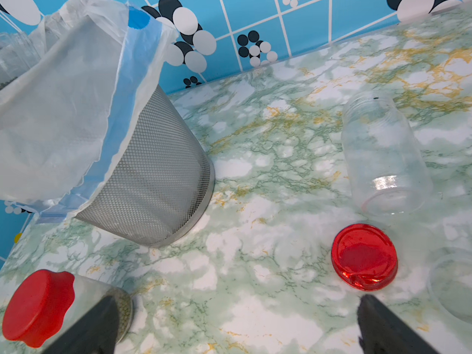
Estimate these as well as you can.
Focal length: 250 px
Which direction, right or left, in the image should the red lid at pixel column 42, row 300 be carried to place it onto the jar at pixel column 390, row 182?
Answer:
right
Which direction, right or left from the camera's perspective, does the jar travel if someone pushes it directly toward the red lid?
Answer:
left
